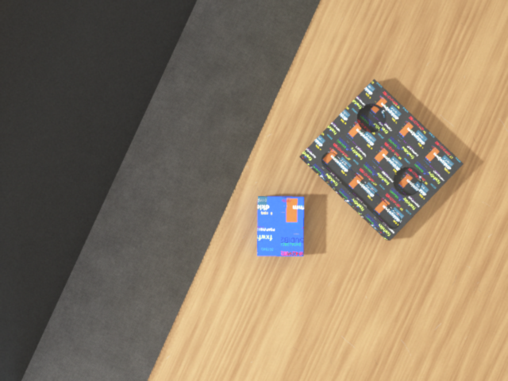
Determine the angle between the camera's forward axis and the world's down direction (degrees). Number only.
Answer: 2
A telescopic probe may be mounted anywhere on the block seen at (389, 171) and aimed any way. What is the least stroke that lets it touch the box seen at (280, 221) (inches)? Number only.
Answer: 1.7
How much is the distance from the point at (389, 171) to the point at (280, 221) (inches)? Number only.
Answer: 7.1
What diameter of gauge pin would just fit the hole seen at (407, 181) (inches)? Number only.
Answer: 1.7
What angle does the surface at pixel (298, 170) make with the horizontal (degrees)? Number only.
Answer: 0
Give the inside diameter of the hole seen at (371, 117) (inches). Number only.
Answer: 1.7
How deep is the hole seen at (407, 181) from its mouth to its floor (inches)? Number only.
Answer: 0.5
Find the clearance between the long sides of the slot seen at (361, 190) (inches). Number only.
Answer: 1.0
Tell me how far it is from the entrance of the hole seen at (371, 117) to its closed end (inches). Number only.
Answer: 0.7
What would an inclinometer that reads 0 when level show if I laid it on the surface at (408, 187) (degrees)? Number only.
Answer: 0
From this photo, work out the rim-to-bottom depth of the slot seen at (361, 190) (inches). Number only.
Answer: 0.3
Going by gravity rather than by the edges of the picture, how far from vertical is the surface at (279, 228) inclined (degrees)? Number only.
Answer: 90
